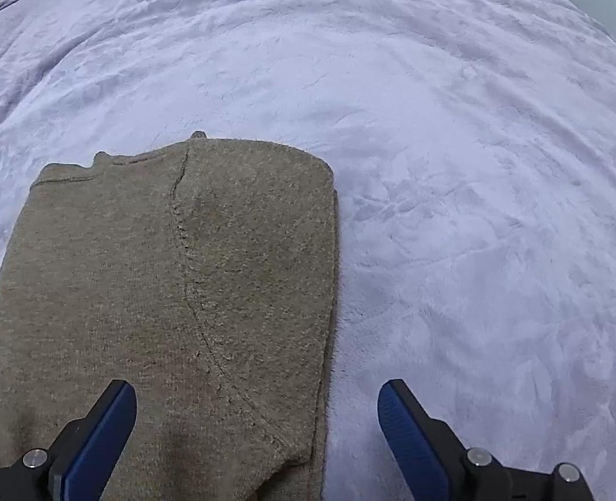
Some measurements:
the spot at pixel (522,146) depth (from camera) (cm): 24.6
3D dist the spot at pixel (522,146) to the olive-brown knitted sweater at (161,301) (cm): 28.7
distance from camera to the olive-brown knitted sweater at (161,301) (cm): 15.9
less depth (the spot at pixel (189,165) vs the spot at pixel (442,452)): spot at pixel (442,452)
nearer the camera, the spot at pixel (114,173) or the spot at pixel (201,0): spot at pixel (114,173)
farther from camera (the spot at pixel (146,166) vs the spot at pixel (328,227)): spot at pixel (146,166)
